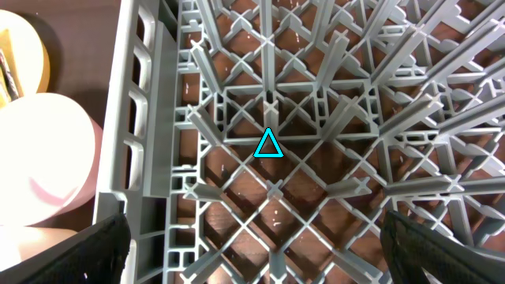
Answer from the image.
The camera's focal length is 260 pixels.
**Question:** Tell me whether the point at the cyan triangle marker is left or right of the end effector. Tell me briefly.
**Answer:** Right, judging by the image.

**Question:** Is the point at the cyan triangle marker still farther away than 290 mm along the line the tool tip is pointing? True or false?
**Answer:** false

